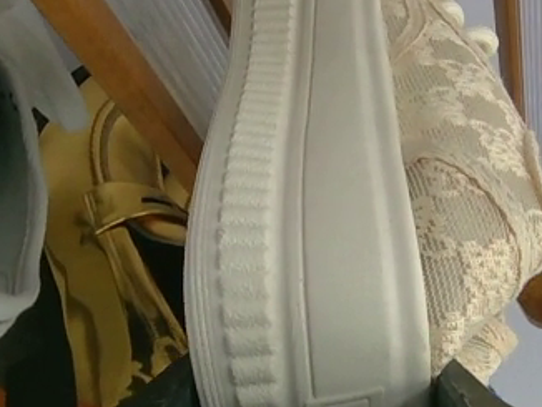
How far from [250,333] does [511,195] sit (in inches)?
2.72

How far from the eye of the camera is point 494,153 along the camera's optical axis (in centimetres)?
14.2

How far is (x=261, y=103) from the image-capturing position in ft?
0.390

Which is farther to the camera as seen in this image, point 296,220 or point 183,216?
point 183,216

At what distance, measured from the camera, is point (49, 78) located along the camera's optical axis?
26.2cm

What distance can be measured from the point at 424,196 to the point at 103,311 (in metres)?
0.209

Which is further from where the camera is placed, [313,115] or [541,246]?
[541,246]

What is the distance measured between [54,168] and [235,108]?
23.9 cm

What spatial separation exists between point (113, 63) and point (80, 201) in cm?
15.6

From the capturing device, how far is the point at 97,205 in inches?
12.83

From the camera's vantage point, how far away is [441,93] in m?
0.147

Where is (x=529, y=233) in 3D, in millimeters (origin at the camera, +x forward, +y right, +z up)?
(139, 57, -6)

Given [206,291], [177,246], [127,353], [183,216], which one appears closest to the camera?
[206,291]

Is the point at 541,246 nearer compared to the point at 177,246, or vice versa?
the point at 541,246

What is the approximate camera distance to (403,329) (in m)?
0.105

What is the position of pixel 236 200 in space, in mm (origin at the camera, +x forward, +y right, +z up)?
(110, -6, 0)

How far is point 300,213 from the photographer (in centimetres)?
11.0

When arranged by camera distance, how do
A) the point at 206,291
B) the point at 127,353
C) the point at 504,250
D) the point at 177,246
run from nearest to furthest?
the point at 206,291 < the point at 504,250 < the point at 127,353 < the point at 177,246

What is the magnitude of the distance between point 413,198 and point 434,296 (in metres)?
0.021

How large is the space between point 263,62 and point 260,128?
15 mm

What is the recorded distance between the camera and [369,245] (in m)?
0.107

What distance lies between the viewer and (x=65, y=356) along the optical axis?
295mm

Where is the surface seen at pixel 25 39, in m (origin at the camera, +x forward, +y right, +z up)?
(0.249, -0.089, 0.059)
